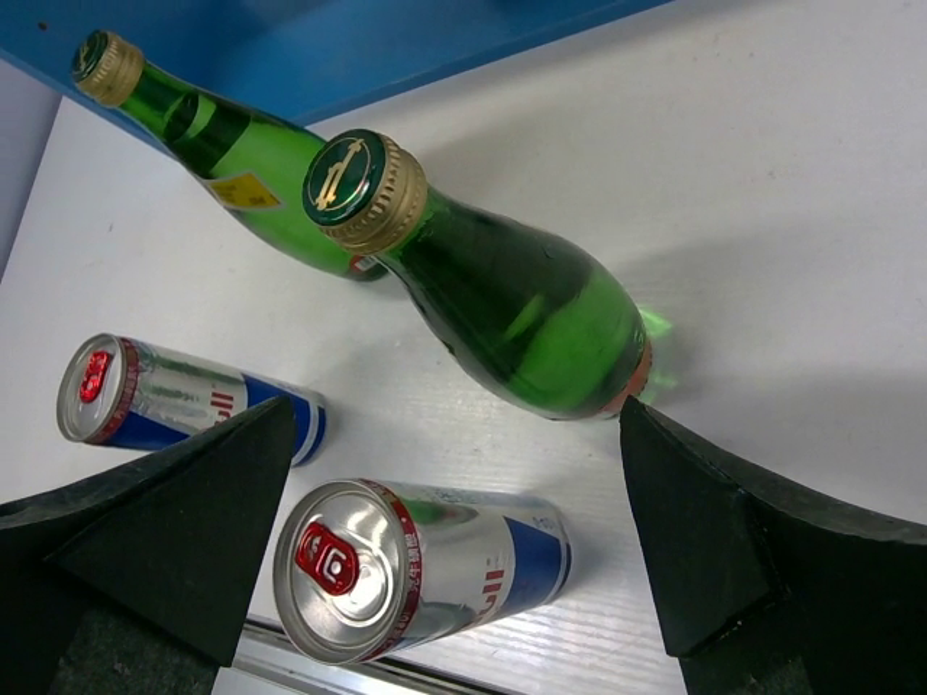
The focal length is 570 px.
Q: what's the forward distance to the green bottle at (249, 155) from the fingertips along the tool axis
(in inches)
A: 6.5
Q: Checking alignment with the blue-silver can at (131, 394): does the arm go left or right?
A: left
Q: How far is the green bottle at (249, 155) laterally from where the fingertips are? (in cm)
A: 10.6 to the left
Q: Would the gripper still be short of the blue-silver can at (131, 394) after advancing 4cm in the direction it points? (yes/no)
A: Yes
